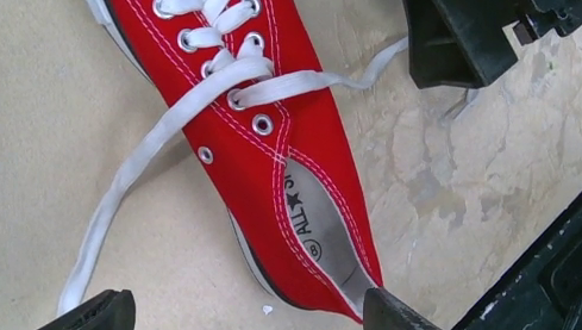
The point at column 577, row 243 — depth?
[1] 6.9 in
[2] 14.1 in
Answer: 2
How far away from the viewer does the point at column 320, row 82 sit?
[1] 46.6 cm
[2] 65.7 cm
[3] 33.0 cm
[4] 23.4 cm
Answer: 4
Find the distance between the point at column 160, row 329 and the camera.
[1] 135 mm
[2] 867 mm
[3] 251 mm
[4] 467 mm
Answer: 3
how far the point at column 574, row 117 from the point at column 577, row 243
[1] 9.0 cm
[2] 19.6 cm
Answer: 1
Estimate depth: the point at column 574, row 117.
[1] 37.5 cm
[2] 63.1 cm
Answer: 1
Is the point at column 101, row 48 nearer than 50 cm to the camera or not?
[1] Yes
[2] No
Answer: 1
